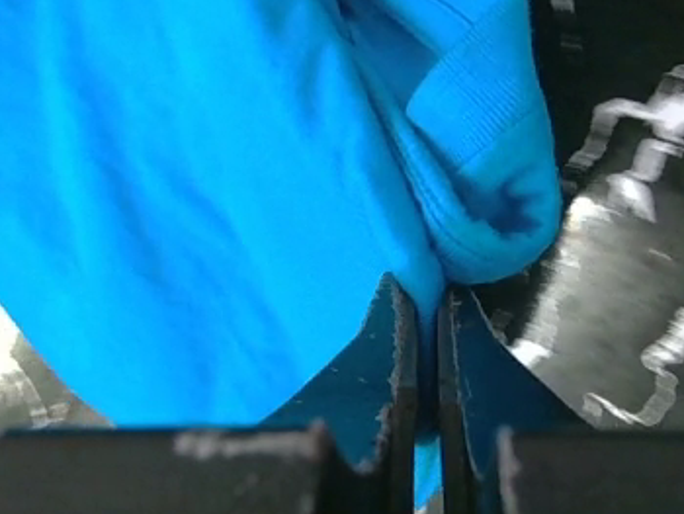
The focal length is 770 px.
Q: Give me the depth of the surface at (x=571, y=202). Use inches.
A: Approximately 8.4 inches.
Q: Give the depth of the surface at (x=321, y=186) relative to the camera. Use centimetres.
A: 17.0 centimetres.
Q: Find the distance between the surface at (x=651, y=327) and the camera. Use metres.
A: Roughly 0.215 metres from the viewpoint.
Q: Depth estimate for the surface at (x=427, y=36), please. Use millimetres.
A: 174 millimetres or so.
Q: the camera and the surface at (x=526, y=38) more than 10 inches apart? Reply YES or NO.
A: NO
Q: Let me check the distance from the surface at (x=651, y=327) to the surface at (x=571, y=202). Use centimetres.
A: About 4.4 centimetres, straight-line.
